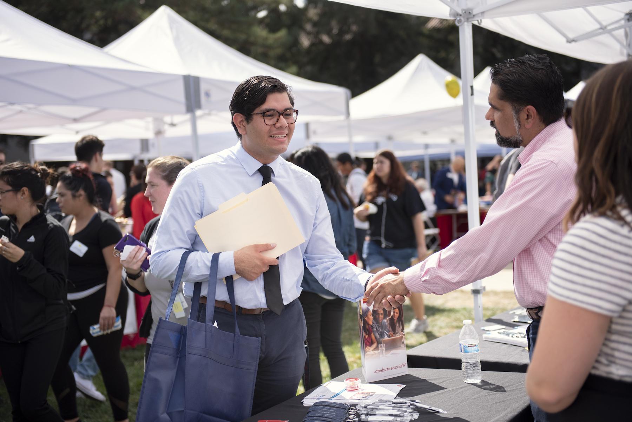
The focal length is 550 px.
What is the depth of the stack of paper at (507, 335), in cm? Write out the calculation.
Opposite edges: (482, 338), (526, 336)
Actual span parallel to the image plane ~ 22.2 cm
Span in pixels = sqrt((526 - 482)**2 + (338 - 336)**2) = 44 px
Depth = focal length * actual span / span in pixels = 550 * 22.2 / 44 = 277.5 cm
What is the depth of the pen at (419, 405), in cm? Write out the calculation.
Opposite edges: (395, 399), (446, 412)
Actual span parallel to the image plane ~ 17.9 cm
Span in pixels = sqrt((446 - 395)**2 + (412 - 399)**2) = 53 px
Depth = focal length * actual span / span in pixels = 550 * 17.9 / 53 = 185.8 cm
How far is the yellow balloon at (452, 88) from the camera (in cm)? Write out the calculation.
Opposite edges: (450, 75), (455, 98)
Actual span parallel to the image plane ~ 27.5 cm
Span in pixels = sqrt((455 - 450)**2 + (98 - 75)**2) = 24 px
Depth = focal length * actual span / span in pixels = 550 * 27.5 / 24 = 630.2 cm
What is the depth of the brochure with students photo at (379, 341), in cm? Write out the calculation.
Opposite edges: (363, 300), (370, 382)
Actual span parallel to the image plane ~ 34.2 cm
Span in pixels = sqrt((370 - 363)**2 + (382 - 300)**2) = 82 px
Depth = focal length * actual span / span in pixels = 550 * 34.2 / 82 = 229.4 cm
